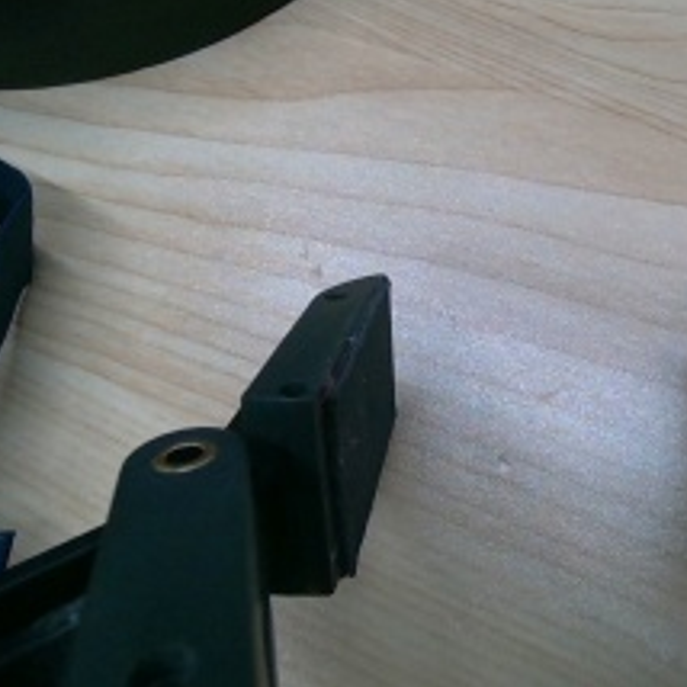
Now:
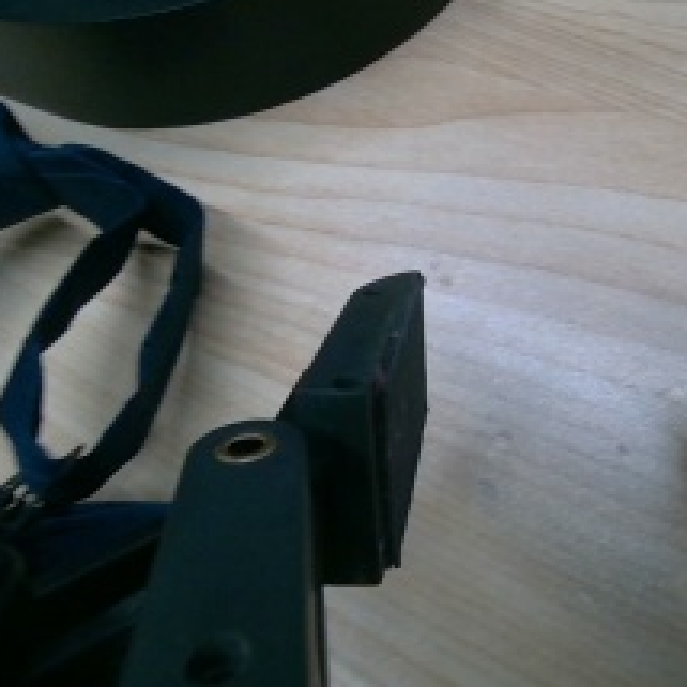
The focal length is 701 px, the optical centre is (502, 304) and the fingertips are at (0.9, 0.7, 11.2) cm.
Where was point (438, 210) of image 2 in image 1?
[311, 193]
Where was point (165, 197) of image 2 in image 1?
out of view
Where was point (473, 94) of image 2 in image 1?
[357, 67]
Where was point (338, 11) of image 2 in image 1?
out of view
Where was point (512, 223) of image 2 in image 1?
[392, 209]
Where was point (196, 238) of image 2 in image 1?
[22, 217]
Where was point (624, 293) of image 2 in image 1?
[510, 287]
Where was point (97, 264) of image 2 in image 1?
out of view
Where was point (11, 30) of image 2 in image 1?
out of view
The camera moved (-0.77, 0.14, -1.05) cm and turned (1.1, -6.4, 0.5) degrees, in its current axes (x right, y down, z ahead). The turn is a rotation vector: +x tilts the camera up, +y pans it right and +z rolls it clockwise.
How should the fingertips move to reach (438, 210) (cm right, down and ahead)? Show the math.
In image 1: (311, 193)
Lens distortion: small
Without the rotation = (311, 193) rotated by (-1.1, 6.4, -0.5) degrees = (393, 211)
Disparity in x = 393 - 438 = -45 px
Pixels from centre = 393 - 502 = -109 px
Depth = (focal length × move right - pixels from centre × move ahead) / disparity = (701 × (-0.77) - (-109) × (-1.05)) / (-45) = (-539.77 - 114.45) / (-45) = -654.22 / (-45) = 14.5 cm
Right of the camera = (x - centre x) × depth / focal length = (438 - 502) × 14.5 / 701 = -1.3 cm
Down from the camera = (y - centre y) × depth / focal length = (210 - 304) × 14.5 / 701 = -1.9 cm
Offset = (right, down, depth) - fingertips = (-1.3, -1.9, 14.5) - (0.9, 0.7, 11.2) = (-2.2, -2.6, 3.3) cm
Would the fingertips close on that exact spot? no
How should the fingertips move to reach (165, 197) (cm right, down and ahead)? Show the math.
In image 1: out of view, so can't triangulate
Depth by eye ≈ 13.6 cm
Right of the camera = (x - centre x) × depth / focal length = (165 - 502) × 13.6 / 701 = -6.5 cm
Down from the camera = (y - centre y) × depth / focal length = (197 - 304) × 13.6 / 701 = -2.1 cm
Offset = (right, down, depth) - fingertips = (-6.5, -2.1, 13.6) - (0.9, 0.7, 11.2) = (-7.4, -2.8, 2.4) cm
Would the fingertips close on that exact spot? no
